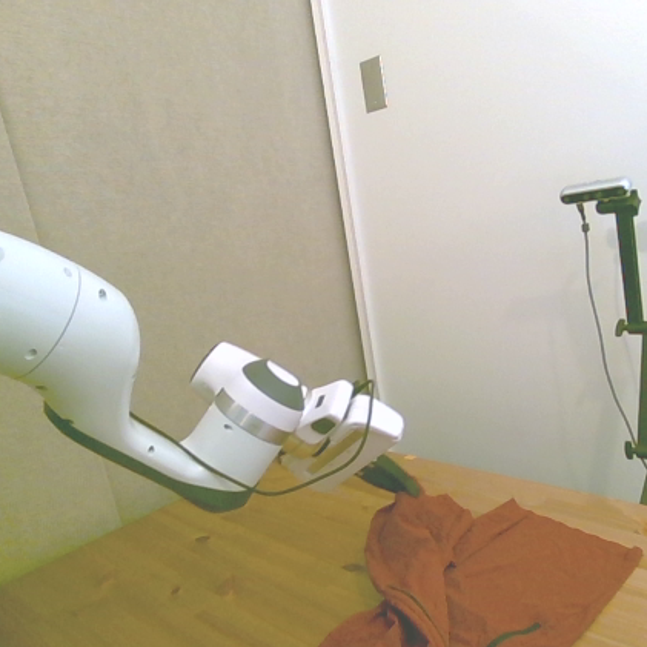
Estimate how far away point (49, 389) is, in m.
0.508
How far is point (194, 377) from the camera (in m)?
0.738
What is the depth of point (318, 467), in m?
0.851
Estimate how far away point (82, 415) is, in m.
0.536
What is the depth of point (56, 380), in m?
0.499
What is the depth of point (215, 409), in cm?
67.6
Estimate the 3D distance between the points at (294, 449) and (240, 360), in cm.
13.9
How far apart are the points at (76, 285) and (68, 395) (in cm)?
9.5
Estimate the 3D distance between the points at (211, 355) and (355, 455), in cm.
22.8
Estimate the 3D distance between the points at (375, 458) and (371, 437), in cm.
5.6
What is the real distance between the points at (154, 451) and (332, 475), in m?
0.294
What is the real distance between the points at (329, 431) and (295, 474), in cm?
14.2
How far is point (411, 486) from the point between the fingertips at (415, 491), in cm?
1.9
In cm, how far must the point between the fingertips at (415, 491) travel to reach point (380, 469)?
7.3
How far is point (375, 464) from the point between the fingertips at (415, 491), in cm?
8.4
